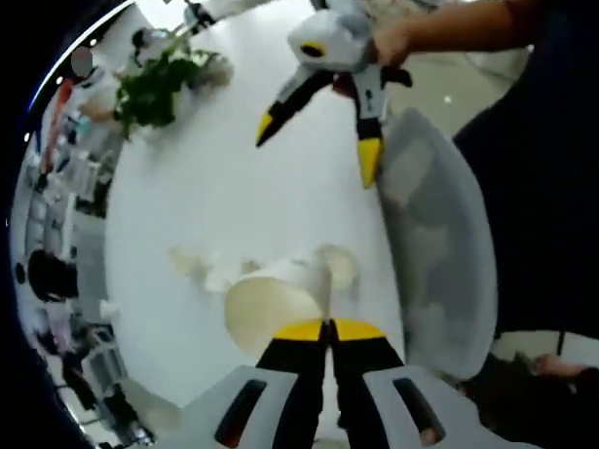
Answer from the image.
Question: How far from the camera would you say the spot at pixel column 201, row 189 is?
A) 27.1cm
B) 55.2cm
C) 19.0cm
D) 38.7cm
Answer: B

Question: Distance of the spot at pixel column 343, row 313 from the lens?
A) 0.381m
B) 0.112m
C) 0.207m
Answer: A

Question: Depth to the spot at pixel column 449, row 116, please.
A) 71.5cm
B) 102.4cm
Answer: B

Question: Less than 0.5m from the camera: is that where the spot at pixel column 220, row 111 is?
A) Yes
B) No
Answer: B

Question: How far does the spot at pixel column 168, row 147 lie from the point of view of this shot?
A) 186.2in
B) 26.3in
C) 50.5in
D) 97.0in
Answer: B

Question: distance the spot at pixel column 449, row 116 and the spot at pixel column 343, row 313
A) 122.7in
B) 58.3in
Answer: B

